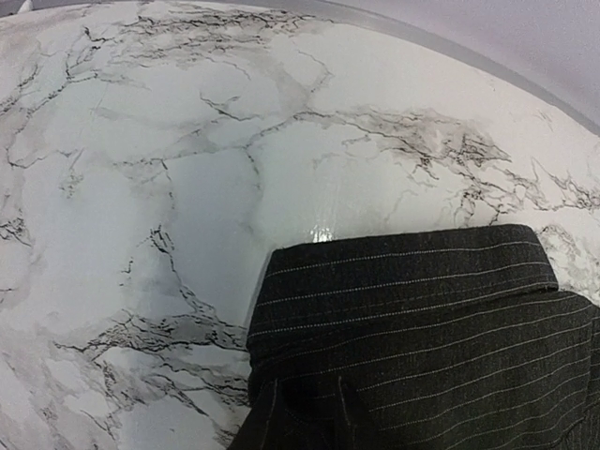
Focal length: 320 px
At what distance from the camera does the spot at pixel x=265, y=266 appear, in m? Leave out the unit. 0.138
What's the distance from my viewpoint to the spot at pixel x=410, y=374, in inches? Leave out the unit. 4.5
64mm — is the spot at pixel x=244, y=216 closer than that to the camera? no
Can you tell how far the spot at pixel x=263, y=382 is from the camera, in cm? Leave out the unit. 11.7
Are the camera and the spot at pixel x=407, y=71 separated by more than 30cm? no
